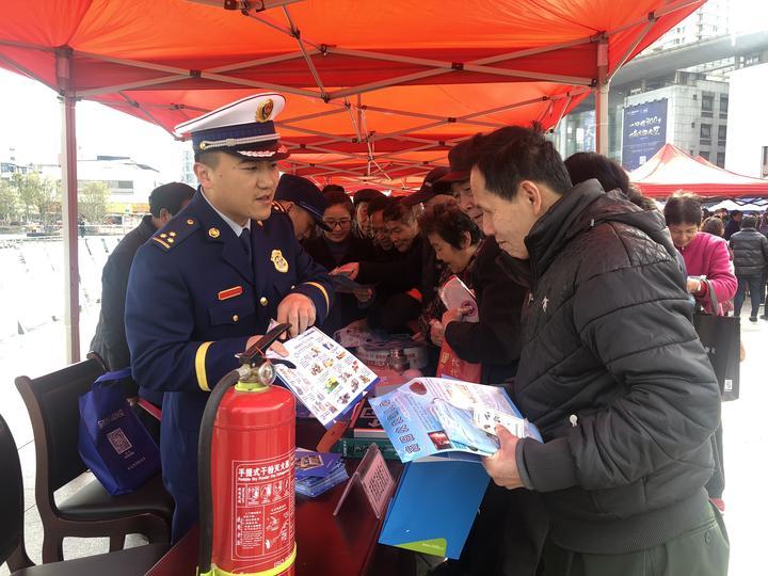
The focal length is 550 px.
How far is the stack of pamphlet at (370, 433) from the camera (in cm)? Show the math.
Edge pixels: (332, 450), (396, 451)
Physical size ≈ 20.1 cm
Apparent size = √((396 - 332)² + (451 - 450)²) = 64 px
Distance from the camera = focal length × physical size / apparent size = 550 × 20.1 / 64 = 172.7 cm
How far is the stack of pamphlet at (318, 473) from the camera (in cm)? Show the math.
Edge pixels: (294, 475), (348, 476)
Physical size ≈ 15.3 cm
Apparent size = √((348 - 294)² + (476 - 475)²) = 54 px
Distance from the camera = focal length × physical size / apparent size = 550 × 15.3 / 54 = 155.8 cm
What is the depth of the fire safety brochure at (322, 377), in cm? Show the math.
Edge pixels: (287, 340), (352, 407)
Physical size ≈ 20.7 cm
Apparent size = √((352 - 287)² + (407 - 340)²) = 93 px
Distance from the camera = focal length × physical size / apparent size = 550 × 20.7 / 93 = 122.4 cm
